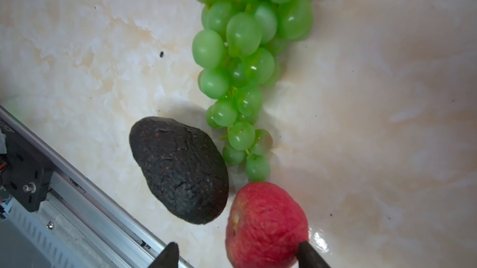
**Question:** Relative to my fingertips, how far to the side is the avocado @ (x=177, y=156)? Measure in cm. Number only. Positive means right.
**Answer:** -3.5

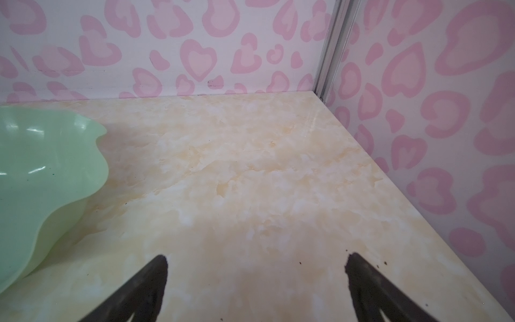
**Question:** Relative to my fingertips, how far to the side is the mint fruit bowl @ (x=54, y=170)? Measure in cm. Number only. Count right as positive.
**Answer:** -24.0

